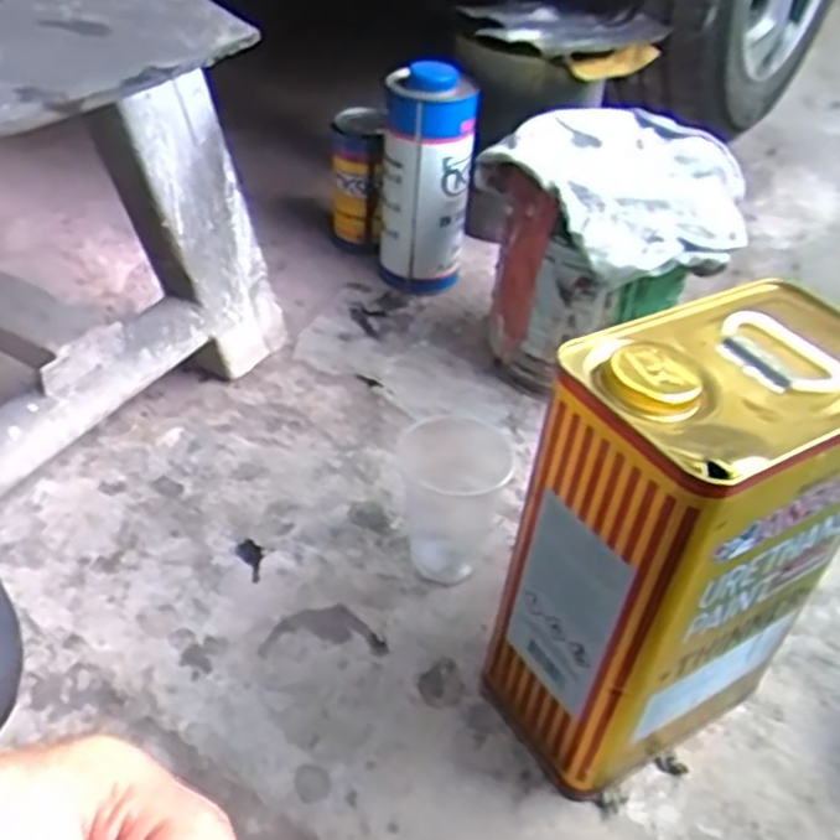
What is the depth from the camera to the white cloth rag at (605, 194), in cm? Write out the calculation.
Opposite edges: (476, 182), (745, 182)
True size parallel to the image plane ≈ 21.9 cm
Apparent size = 745 - 476 = 269 px
Focal length ≈ 880 px
Distance = focal length * true size / apparent size = 880 * 21.9 / 269 = 71.6 cm
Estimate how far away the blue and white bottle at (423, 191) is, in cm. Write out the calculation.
Opposite edges: (433, 60), (424, 294)
True size parallel to the image plane ≈ 23.3 cm
Apparent size = sqrt((433 - 424)^2 + (294 - 60)^2) = 234 px
Distance = focal length * true size / apparent size = 880 * 23.3 / 234 = 87.6 cm
